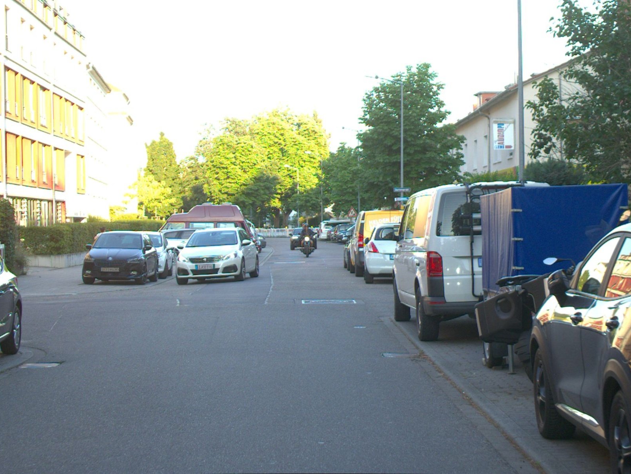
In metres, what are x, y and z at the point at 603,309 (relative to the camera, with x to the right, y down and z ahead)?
(1.74, 0.44, 8.14)

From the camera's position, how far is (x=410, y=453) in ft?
30.0

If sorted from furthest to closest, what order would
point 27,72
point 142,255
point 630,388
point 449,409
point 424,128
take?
point 27,72 → point 424,128 → point 142,255 → point 449,409 → point 630,388

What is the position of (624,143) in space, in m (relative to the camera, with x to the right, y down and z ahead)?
(5.06, -1.52, 22.18)

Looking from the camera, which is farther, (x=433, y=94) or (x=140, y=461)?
(x=433, y=94)

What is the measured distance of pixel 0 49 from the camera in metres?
68.7

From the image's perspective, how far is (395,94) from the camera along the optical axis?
68.8 m

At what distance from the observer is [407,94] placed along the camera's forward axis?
6968 centimetres

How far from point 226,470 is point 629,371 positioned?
279 cm

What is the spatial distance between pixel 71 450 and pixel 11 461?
466 millimetres

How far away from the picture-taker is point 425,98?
6825 centimetres

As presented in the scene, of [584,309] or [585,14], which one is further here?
[585,14]

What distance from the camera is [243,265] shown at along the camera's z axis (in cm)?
3590

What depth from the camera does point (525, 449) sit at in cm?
940

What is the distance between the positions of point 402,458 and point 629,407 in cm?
233

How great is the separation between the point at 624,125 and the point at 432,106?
44.7 meters

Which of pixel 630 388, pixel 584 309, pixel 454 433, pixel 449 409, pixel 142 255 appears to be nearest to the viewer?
pixel 630 388

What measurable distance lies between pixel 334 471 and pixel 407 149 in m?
60.6

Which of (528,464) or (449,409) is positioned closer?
(528,464)

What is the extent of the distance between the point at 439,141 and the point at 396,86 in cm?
384

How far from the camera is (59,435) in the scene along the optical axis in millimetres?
10056

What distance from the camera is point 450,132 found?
69448 millimetres

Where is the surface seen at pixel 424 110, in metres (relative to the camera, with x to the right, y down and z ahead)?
(5.40, -6.19, 66.86)
